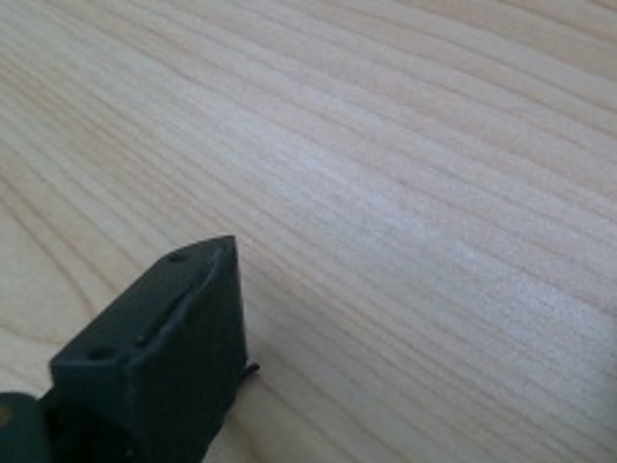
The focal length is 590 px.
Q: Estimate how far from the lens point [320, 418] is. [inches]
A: 4.7 inches
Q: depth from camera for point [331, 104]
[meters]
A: 0.152 meters
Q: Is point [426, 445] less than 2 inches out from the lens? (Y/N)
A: N
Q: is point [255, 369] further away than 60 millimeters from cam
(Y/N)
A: Y
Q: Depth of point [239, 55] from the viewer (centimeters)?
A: 16.4 centimeters
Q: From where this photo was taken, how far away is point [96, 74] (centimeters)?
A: 16.8 centimeters
